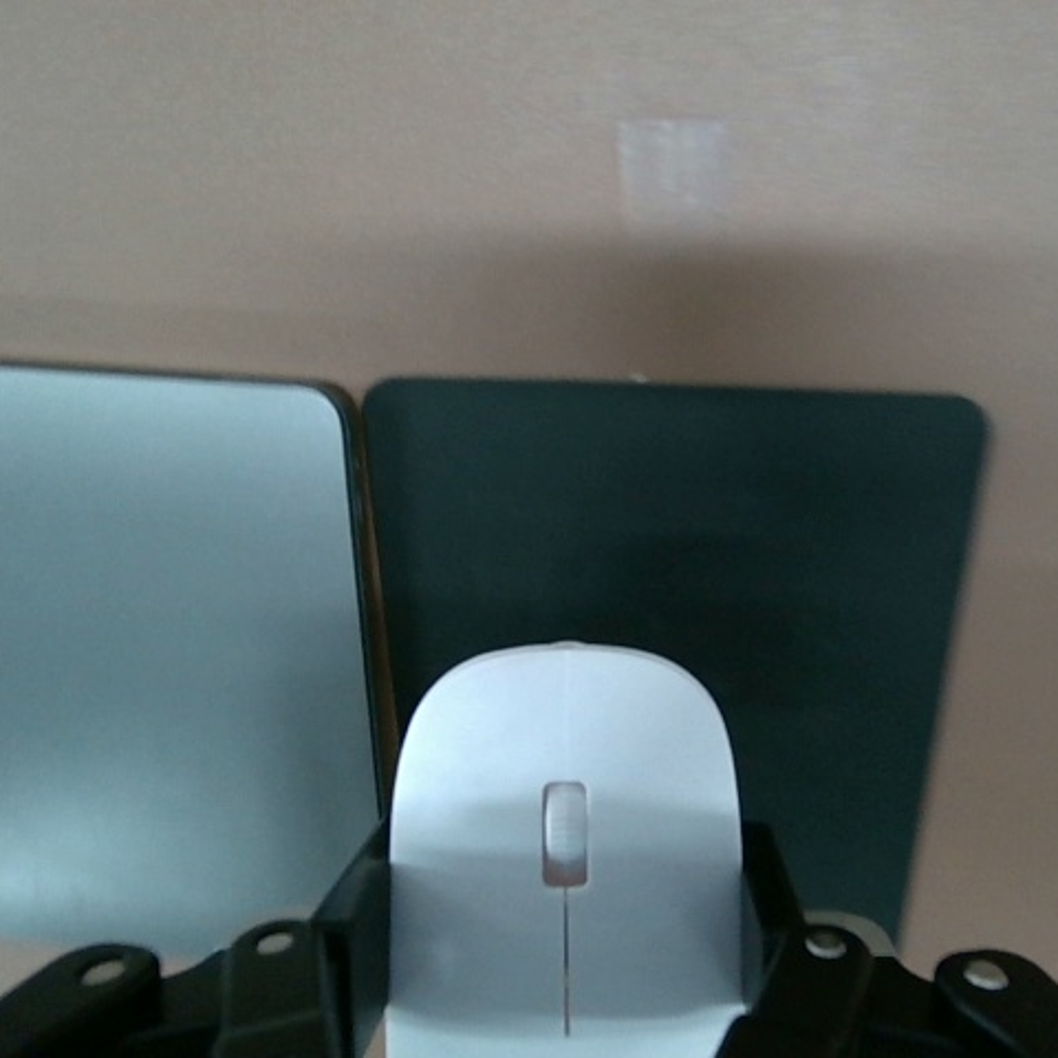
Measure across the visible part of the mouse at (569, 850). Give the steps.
Physical size ≈ 5.8 cm
Edges: (391, 850), (739, 850)
Size in the image = 739 - 391 = 348 px
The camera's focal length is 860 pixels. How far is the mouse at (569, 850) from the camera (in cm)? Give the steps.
Distance = focal length * physical size / size in the image = 860 * 5.8 / 348 = 14.3 cm
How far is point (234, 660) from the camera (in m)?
0.248
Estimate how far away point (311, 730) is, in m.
0.256
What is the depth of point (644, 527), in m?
0.232
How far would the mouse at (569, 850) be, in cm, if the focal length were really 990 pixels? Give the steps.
Distance = focal length * physical size / size in the image = 990 * 5.8 / 348 = 16.5 cm
